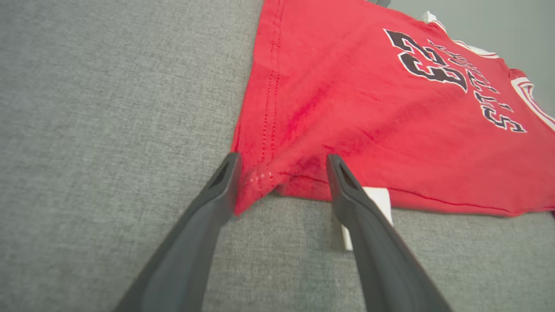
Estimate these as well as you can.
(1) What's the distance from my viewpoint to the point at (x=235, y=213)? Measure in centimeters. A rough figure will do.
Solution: approximately 9 centimeters
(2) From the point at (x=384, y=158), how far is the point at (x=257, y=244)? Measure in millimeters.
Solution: approximately 89 millimeters
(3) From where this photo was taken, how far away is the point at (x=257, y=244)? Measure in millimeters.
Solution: approximately 91 millimeters
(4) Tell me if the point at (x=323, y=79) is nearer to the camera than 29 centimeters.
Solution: yes
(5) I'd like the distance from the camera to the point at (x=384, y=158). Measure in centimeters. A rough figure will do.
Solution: approximately 13 centimeters
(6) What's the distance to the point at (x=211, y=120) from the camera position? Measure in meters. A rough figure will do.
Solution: approximately 0.11 meters
